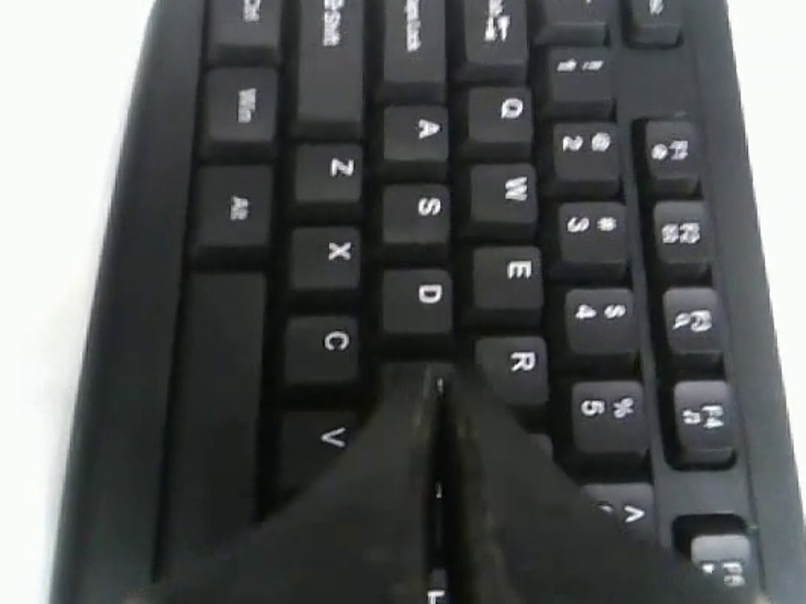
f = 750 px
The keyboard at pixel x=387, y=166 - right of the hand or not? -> No
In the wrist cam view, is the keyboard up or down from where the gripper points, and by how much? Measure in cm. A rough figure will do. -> In the tool frame, the up-or-down offset from the tool line to the keyboard is 3 centimetres up.
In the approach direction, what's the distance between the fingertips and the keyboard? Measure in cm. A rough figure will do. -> Ignoring sideways offset, the keyboard is ahead of the fingertips along the gripper's axis by 6 centimetres.
